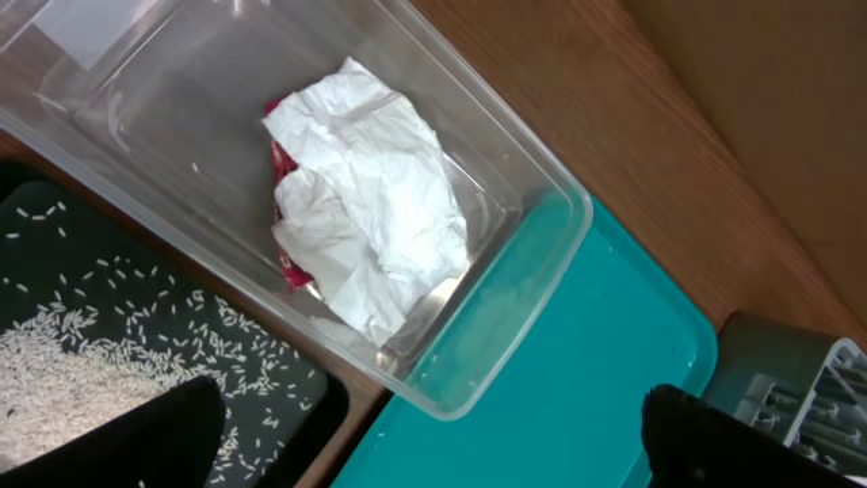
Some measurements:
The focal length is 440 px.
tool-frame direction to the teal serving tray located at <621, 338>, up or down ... down
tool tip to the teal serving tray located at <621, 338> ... 16 in
